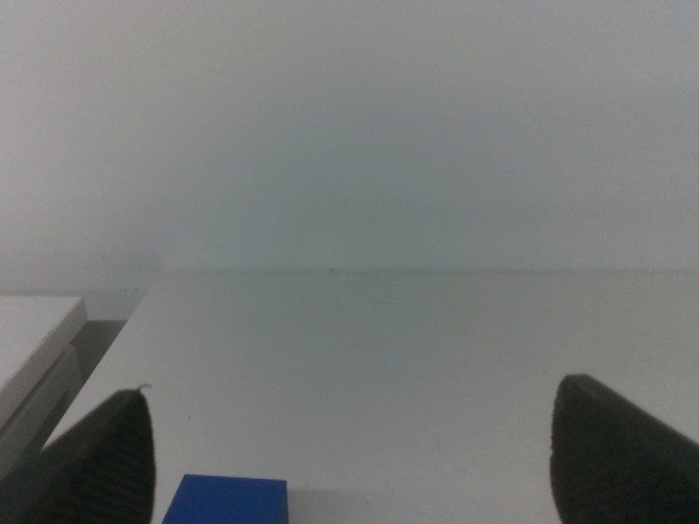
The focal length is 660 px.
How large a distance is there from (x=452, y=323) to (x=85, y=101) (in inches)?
15.13

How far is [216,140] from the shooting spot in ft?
2.00

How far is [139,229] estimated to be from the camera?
65.0 centimetres

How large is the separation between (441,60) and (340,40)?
9.0 cm

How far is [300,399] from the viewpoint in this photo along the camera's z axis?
465 millimetres

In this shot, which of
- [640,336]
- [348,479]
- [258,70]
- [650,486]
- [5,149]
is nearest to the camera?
[650,486]

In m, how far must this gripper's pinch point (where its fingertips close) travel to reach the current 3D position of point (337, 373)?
0.38

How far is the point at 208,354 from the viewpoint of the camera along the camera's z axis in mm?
524

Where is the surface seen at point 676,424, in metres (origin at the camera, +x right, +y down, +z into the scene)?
(0.212, 0.105, 0.433)

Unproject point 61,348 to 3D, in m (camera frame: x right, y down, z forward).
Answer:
(-0.249, 0.075, 0.568)

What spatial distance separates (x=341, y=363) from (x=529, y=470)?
0.17 meters

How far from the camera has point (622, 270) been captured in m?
0.65

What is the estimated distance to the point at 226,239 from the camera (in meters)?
0.65

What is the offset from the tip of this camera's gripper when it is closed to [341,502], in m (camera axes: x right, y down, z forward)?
(-0.006, 0.107, 0.255)

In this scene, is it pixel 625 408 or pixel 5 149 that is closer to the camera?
pixel 625 408

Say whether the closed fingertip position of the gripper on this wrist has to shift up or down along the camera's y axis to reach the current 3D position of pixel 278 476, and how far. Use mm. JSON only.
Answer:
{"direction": "down", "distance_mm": 99}

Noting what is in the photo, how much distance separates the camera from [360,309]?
1.935 feet

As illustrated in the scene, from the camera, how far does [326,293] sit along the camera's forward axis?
619 millimetres

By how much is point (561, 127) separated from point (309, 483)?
0.39 metres

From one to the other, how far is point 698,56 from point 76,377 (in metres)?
0.61

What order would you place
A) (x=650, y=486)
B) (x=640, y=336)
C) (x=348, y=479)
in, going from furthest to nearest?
(x=640, y=336), (x=348, y=479), (x=650, y=486)

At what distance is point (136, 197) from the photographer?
636 mm

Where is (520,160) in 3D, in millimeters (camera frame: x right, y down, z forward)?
(156, -93, 607)

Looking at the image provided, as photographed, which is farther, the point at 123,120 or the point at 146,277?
the point at 146,277

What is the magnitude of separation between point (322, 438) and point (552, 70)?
0.37 m

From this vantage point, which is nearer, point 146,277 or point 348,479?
point 348,479

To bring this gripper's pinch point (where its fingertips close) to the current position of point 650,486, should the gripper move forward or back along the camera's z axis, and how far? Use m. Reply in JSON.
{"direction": "back", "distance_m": 0.031}
